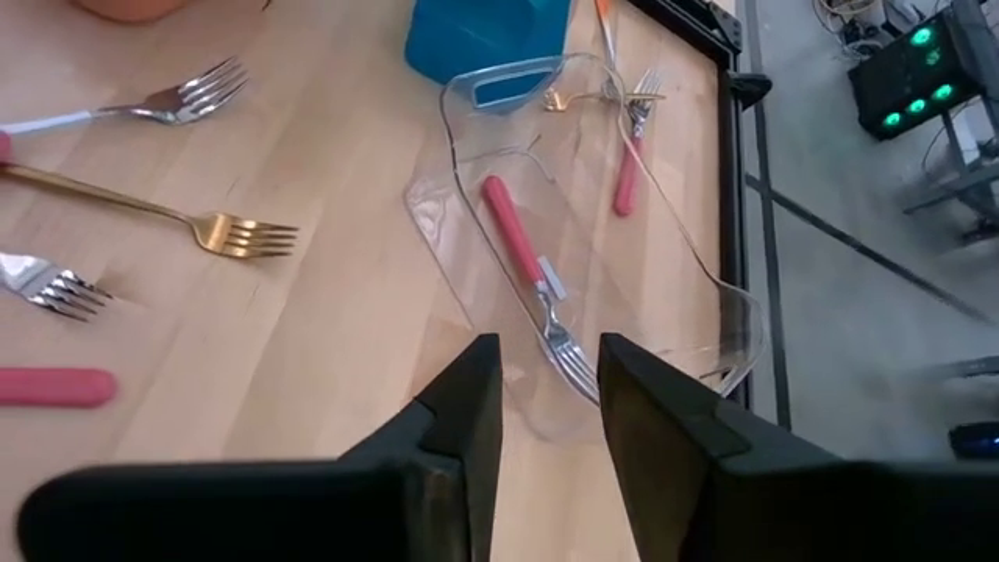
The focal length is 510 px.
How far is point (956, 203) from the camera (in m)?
3.175
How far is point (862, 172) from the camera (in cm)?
283.6
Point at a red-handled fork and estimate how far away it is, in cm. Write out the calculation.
Position in the image: (564, 350)
Endpoints: (484, 181), (587, 398)
Span in the image = sqrt((587 - 484)**2 + (398 - 181)**2) = 240 px
Real span ~ 19.4 cm
Depth = focal length * real span / span in the image = 510 * 19.4 / 240 = 41.2 cm
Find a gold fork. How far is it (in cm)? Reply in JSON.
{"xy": [234, 236], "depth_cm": 31.6}
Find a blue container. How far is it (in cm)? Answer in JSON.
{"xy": [465, 32], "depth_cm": 37.8}
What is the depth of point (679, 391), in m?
0.077
